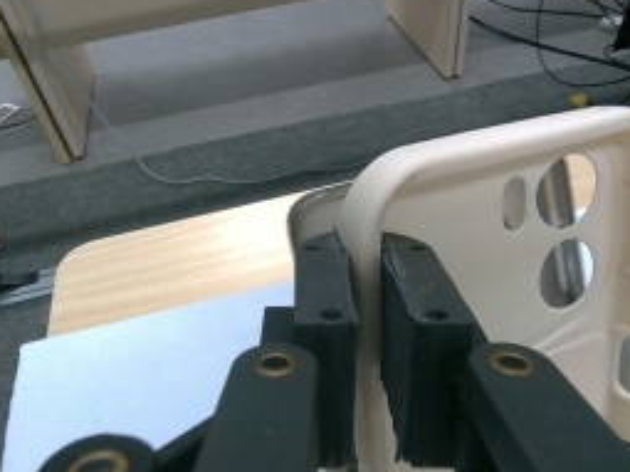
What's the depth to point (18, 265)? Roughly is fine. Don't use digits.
one hundred thirty-three centimetres

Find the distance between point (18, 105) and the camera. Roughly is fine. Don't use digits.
one hundred ninety centimetres

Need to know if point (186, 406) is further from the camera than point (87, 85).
nope

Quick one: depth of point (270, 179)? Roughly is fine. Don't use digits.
one hundred forty-seven centimetres

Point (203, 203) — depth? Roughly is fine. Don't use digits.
one hundred forty-two centimetres

